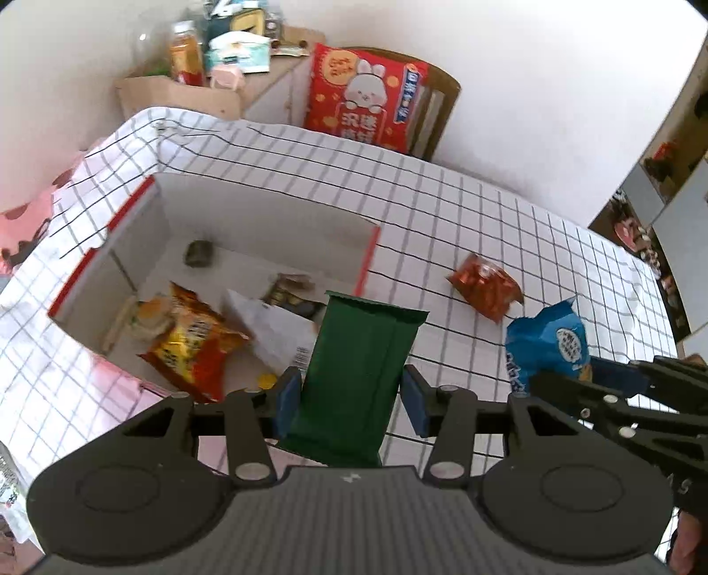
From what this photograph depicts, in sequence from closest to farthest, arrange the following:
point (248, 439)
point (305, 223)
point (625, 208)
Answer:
point (248, 439) → point (305, 223) → point (625, 208)

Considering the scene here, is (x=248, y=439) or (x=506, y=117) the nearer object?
(x=248, y=439)

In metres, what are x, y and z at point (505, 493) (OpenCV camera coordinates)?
(0.029, 0.038, 0.050)

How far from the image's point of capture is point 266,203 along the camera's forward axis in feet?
1.100

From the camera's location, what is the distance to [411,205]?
19.68 inches

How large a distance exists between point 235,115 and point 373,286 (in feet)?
1.500

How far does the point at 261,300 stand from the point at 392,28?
1.004 m

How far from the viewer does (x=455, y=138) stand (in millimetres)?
1095

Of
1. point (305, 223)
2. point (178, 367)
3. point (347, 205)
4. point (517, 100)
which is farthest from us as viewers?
point (517, 100)

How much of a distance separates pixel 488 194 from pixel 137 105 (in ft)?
2.547

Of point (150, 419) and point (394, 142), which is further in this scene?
point (394, 142)

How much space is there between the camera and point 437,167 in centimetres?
56.8

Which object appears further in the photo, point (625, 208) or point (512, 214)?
point (625, 208)

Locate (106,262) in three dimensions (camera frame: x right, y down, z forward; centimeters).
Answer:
(-26.3, -3.6, 28.5)

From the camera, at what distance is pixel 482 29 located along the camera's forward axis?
730 millimetres

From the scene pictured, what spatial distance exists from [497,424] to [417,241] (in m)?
0.397

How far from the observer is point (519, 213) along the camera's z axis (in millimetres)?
540

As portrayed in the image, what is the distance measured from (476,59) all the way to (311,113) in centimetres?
58.2

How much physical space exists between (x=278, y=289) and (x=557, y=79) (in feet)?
3.722

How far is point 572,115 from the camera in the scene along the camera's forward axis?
0.860 meters

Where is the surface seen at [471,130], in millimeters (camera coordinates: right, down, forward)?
(438, -603, 1053)

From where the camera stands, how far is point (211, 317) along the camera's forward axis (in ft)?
0.955

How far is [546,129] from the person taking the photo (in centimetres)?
94.8
